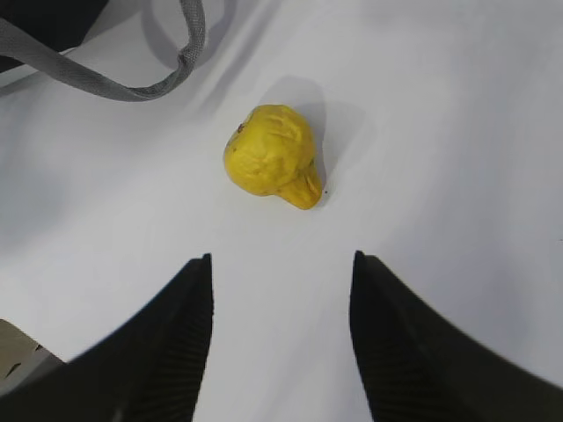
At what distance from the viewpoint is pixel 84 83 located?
30.1 centimetres

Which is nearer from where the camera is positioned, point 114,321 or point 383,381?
point 383,381

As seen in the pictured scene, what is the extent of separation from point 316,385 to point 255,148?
0.202m

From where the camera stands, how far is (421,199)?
365 mm

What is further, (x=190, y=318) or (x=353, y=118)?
(x=353, y=118)

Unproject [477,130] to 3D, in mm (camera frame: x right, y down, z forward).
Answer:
(164, -54, 367)

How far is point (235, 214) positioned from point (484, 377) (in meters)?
0.317

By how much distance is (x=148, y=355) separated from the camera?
0.073m

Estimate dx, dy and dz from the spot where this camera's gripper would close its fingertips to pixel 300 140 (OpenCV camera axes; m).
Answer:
(0.014, -0.066, 0.194)

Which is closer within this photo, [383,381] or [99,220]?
[383,381]

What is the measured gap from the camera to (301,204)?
345 mm

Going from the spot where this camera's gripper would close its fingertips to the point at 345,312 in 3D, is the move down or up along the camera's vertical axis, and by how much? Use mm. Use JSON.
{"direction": "down", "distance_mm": 73}

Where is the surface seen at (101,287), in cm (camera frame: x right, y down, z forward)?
(-15.8, 8.0, 37.8)

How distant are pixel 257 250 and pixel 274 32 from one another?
19.6cm

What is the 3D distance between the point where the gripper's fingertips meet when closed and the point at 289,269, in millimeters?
249

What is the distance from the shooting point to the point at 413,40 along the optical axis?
1.234ft

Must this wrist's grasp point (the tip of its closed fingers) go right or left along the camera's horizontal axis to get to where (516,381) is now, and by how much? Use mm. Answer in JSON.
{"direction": "right", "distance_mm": 36}

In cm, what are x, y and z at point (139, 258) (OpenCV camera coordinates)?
(-12.6, 5.5, 37.8)

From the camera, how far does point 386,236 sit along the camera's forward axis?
0.364 metres

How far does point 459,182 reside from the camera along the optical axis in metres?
0.365

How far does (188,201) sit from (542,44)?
1.085 feet

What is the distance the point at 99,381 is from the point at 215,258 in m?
0.310

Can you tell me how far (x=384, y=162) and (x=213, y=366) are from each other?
0.739 feet

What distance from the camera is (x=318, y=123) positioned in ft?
1.229

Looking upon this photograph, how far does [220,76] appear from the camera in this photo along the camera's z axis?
1.268 feet
